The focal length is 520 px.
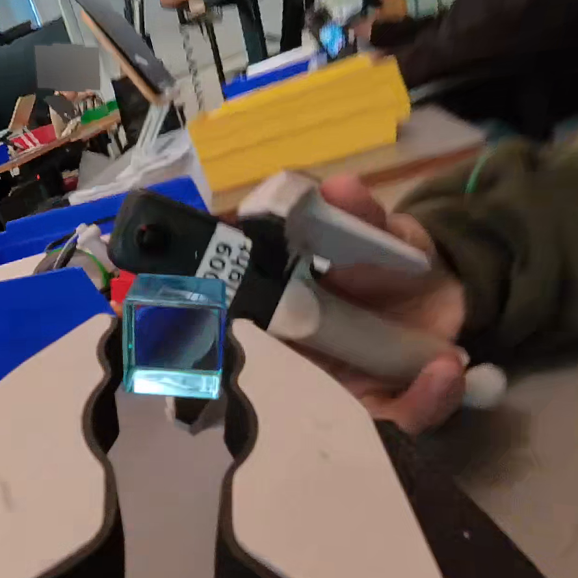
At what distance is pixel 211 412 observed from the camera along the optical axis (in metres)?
0.167

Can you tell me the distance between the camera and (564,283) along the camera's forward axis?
0.305 metres

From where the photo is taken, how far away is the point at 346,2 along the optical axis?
17.489ft

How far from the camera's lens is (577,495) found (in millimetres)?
231

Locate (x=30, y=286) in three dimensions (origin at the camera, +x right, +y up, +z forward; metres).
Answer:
(-0.187, 0.001, 0.347)

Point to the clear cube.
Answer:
(174, 335)

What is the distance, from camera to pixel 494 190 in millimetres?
313

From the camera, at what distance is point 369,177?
0.703 metres

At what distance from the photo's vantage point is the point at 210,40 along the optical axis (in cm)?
370.9

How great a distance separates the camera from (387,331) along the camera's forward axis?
22.8cm

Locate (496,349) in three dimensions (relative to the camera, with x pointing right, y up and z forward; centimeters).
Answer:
(10.5, -3.8, 31.4)
